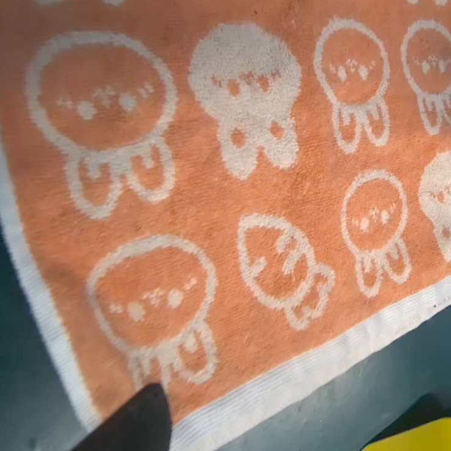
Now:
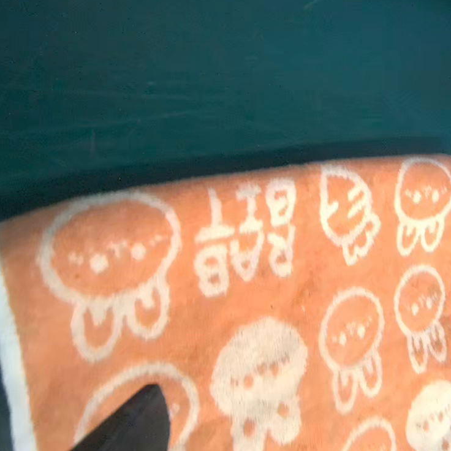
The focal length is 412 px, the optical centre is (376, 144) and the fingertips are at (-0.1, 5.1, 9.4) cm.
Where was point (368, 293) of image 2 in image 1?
[370, 32]
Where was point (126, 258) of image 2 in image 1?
out of view
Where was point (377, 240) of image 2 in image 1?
out of view
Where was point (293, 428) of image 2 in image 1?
[290, 153]
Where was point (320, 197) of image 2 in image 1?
out of view
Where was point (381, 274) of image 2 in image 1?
[384, 15]
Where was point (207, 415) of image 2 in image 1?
[188, 110]
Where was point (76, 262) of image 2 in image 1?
out of view
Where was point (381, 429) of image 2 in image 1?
[390, 185]
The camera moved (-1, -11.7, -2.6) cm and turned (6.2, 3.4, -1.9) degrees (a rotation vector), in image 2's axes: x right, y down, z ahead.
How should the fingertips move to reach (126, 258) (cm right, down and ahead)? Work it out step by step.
In image 1: out of view, so can't triangulate
Estimated depth ≈ 16.9 cm
Right of the camera ≈ -10.2 cm
Down from the camera ≈ 4.3 cm
Offset = (right, down, depth) − fingertips = (-10.2, 4.3, 16.9) − (-0.1, 5.1, 9.4) = (-10.1, -0.8, 7.5) cm
Between the fingers? no
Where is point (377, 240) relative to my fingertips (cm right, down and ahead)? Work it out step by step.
In image 1: out of view, so can't triangulate
Estimated depth ≈ 24.8 cm
Right of the camera ≈ 0.1 cm
Down from the camera ≈ 5.4 cm
Offset = (right, down, depth) − fingertips = (0.1, 5.4, 24.8) − (-0.1, 5.1, 9.4) = (0.2, 0.3, 15.4) cm
Between the fingers? no
